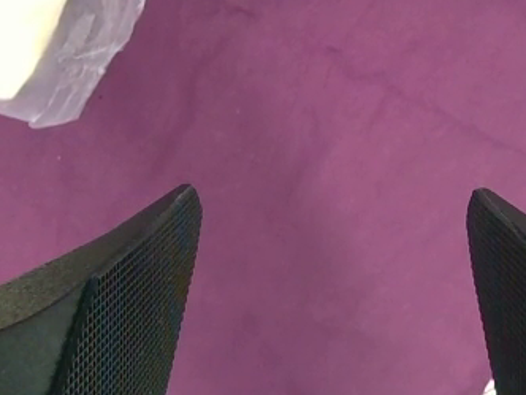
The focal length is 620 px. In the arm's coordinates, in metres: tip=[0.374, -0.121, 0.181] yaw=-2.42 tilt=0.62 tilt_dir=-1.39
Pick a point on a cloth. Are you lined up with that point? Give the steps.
Cloth: pixel (401, 15)
Going straight down, the gripper lands at: (215, 45)
Gap right in the image ≈ 0.099 m
Gap up in the image ≈ 0.008 m
Image right, in the arm's axes = (cos(yaw), sin(yaw)) = (cos(-2.42), sin(-2.42)) = (-0.751, -0.661)
Image up, in the arm's axes = (-sin(yaw), cos(yaw)) = (0.661, -0.751)
Move = gap right · image right + gap up · image up = 0.099 · (-0.751, -0.661) + 0.008 · (0.661, -0.751) = (-0.069, -0.071) m
Goal = tip + move = (0.374, -0.121) + (-0.069, -0.071) = (0.305, -0.192) m
Distance to move = √((-0.069)² + (-0.071)²) = 0.099 m
Lined up (within 0.02 m)? 0.099 ≥ 0.02, so no
